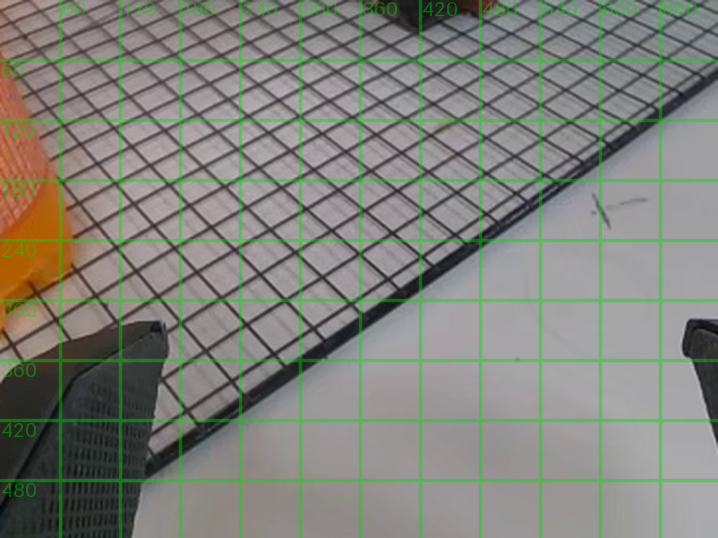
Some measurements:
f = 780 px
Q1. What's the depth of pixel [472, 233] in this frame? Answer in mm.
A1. 222 mm

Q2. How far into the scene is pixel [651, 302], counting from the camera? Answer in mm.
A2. 202 mm

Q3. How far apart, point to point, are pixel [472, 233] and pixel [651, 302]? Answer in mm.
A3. 52 mm

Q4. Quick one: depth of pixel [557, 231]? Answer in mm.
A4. 220 mm

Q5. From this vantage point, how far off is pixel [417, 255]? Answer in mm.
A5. 218 mm

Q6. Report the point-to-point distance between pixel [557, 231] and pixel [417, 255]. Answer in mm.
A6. 40 mm

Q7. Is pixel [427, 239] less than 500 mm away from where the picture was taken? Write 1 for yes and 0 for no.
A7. 1

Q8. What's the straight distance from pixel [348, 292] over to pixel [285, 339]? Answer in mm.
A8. 22 mm

